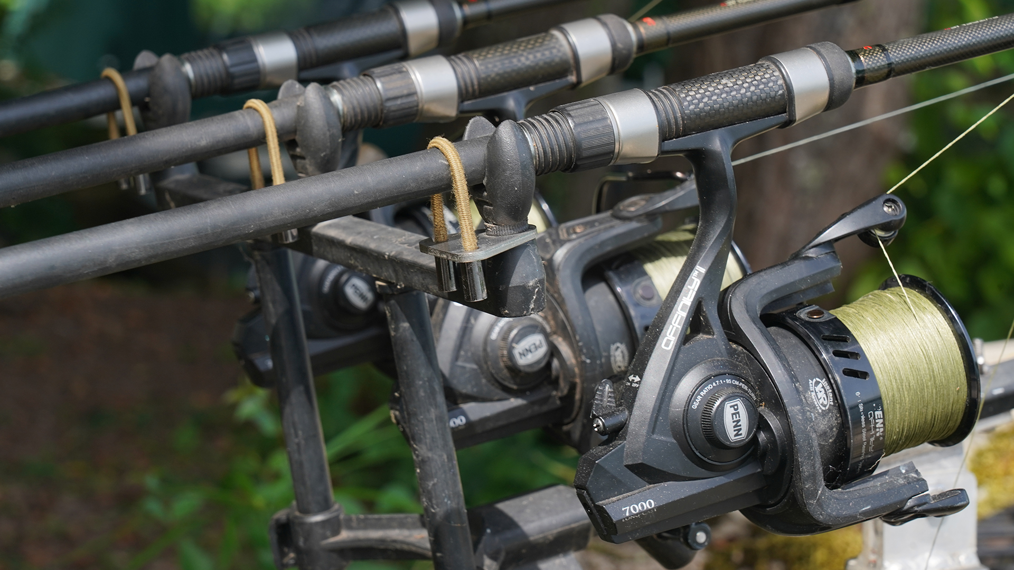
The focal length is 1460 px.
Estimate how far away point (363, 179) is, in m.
0.512
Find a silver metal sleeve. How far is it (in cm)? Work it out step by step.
Position in the image: (803, 82)
Edges: (794, 50), (812, 116)
Size in pixels = sqrt((812 - 794)^2 + (116 - 50)^2) = 68 px
True size ≈ 2.6 cm
Distance from the camera = focal length * true size / size in pixels = 1460 * 2.6 / 68 = 55.8 cm
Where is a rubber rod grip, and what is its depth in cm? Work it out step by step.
Position in the image: (511, 65)
Edges: (457, 77), (570, 51)
Size in pixels = sqrt((570 - 457)^2 + (77 - 51)^2) = 116 px
True size ≈ 5.3 cm
Distance from the camera = focal length * true size / size in pixels = 1460 * 5.3 / 116 = 66.7 cm
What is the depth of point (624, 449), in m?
0.557
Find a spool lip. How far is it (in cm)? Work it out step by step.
Position in the image: (961, 346)
Edges: (919, 277), (974, 427)
Size in pixels = sqrt((974 - 919)^2 + (427 - 277)^2) = 160 px
True size ≈ 6.7 cm
Distance from the camera = focal length * true size / size in pixels = 1460 * 6.7 / 160 = 61.1 cm
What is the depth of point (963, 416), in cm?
61.8
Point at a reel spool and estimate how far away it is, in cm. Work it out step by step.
Position in the image: (880, 374)
Edges: (799, 378), (977, 368)
Size in pixels = sqrt((977 - 799)^2 + (378 - 368)^2) = 178 px
True size ≈ 7.3 cm
Distance from the camera = focal length * true size / size in pixels = 1460 * 7.3 / 178 = 59.9 cm
